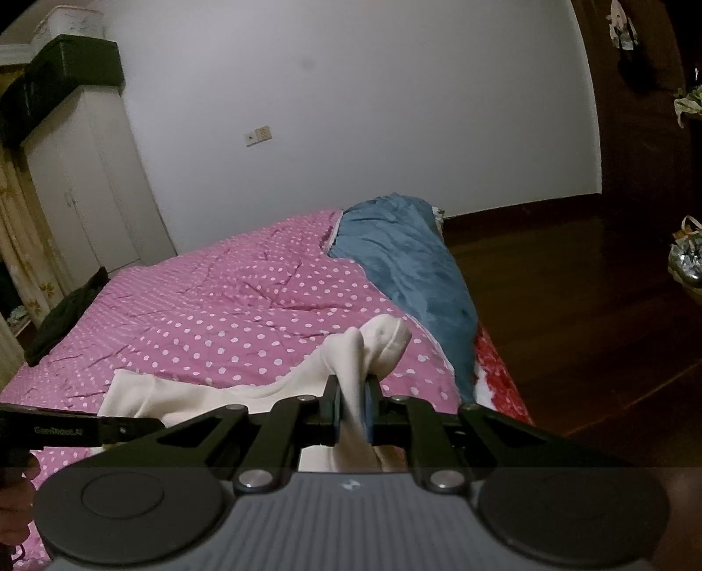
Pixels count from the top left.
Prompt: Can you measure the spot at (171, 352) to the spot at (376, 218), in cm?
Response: Measured in 3D, the distance from the spot at (171, 352) to the spot at (376, 218) is 70.9 cm.

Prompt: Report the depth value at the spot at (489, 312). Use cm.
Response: The camera sees the spot at (489, 312) at a depth of 137.7 cm.

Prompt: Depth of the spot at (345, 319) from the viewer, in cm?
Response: The camera is separated from the spot at (345, 319) by 45.8 cm.

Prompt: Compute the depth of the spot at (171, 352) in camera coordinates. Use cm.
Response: Seen from the camera, the spot at (171, 352) lies at a depth of 40.5 cm.

